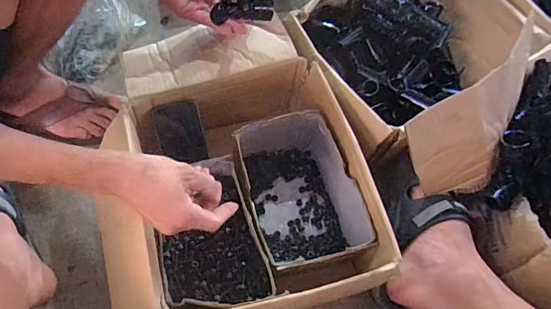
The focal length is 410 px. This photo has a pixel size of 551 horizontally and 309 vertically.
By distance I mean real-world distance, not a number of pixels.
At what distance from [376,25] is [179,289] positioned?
20.76 inches

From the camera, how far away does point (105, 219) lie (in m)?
0.563

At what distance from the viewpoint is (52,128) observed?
63.6cm

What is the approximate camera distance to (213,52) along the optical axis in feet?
2.050

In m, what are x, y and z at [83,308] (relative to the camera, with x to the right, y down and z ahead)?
(-0.282, 0.225, 0.550)

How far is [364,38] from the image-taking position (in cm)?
74.1

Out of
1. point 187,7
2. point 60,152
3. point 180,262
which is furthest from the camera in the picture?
point 187,7

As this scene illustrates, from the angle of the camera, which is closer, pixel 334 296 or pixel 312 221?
pixel 334 296

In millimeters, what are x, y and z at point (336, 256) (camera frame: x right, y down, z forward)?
(71, 129, 536)

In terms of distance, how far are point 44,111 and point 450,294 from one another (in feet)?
2.152

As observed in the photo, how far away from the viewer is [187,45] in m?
0.636

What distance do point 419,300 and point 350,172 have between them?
18.3 cm

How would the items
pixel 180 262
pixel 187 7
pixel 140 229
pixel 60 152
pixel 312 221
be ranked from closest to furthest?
pixel 60 152
pixel 140 229
pixel 180 262
pixel 187 7
pixel 312 221

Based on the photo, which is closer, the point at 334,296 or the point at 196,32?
the point at 334,296

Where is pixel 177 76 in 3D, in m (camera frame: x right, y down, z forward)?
(-0.147, -0.115, 0.589)

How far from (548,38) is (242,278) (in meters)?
0.591

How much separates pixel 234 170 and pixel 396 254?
22.6 cm

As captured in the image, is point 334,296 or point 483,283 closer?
point 334,296

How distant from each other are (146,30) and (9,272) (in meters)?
0.532

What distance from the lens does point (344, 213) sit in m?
0.621

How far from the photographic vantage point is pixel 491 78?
21.68 inches

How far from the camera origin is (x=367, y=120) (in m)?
0.613

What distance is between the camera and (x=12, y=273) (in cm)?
45.8
